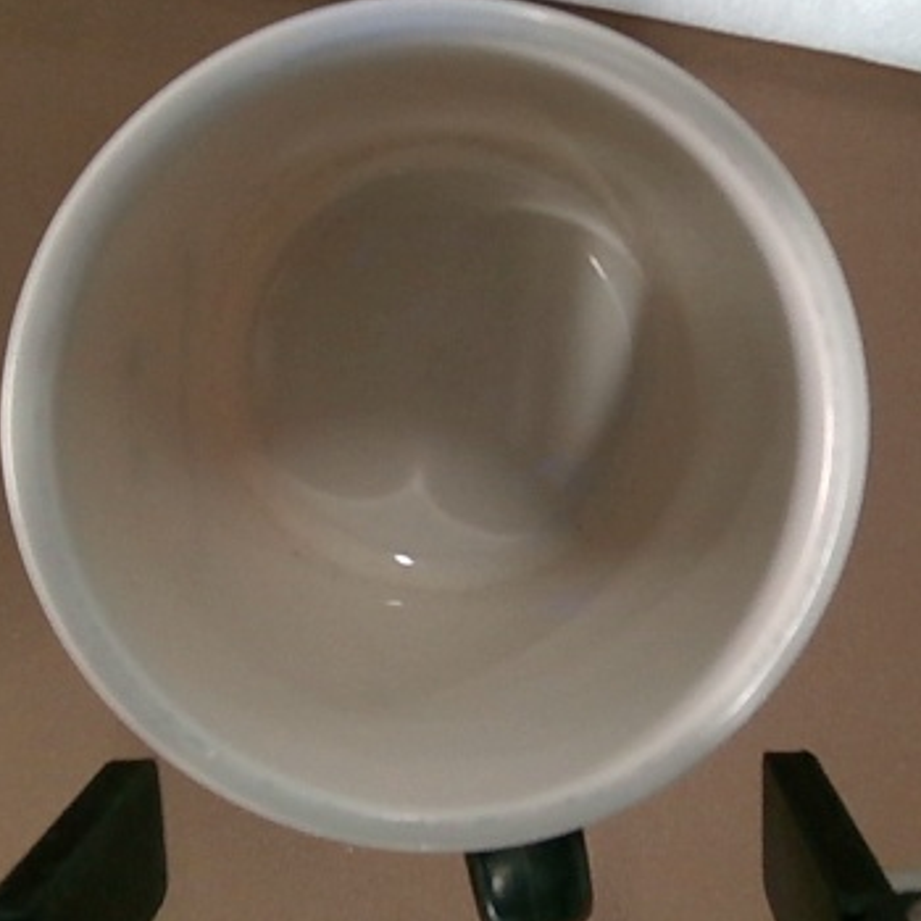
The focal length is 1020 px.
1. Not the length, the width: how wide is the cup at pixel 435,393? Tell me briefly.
The cup at pixel 435,393 has a width of 9.5 cm.
